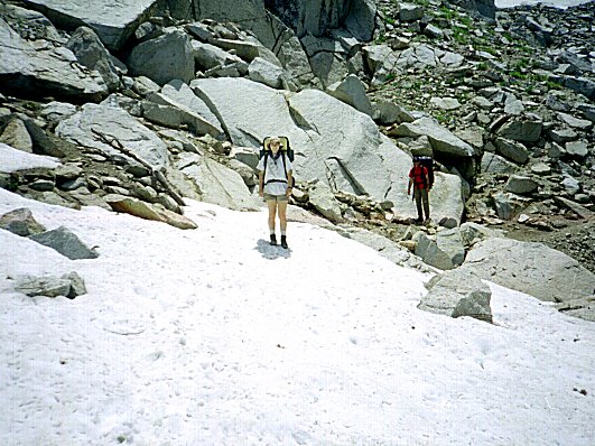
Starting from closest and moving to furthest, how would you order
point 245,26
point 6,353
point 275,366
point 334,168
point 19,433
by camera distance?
point 19,433 → point 6,353 → point 275,366 → point 334,168 → point 245,26

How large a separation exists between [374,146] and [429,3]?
28.8 metres

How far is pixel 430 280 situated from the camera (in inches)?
359

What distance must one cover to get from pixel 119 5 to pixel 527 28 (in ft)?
136

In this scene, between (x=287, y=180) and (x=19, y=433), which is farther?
(x=287, y=180)

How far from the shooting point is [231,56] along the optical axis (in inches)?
817

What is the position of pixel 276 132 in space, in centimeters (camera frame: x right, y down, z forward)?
(-98, -411, 1728)

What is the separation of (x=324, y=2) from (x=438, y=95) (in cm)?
1271

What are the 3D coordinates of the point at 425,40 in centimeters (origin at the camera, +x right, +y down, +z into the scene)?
(1104, -1576, 3313)

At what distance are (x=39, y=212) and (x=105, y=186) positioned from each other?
7.17 ft

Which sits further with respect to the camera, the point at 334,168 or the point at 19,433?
the point at 334,168

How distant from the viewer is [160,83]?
58.1 ft

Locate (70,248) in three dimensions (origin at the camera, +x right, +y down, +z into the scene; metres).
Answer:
(-3.73, 0.41, 6.14)

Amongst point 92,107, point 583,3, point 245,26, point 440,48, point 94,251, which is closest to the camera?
point 94,251

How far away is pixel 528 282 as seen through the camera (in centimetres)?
1135

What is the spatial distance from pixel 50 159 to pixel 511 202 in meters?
20.6

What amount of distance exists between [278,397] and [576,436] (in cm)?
374

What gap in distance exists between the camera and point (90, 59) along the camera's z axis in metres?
14.4

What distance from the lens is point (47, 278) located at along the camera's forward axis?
510 centimetres

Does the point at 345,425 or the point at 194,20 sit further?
the point at 194,20

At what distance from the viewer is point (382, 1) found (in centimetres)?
3729

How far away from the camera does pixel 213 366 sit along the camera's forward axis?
4701 mm

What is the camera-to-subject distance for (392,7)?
36900 millimetres
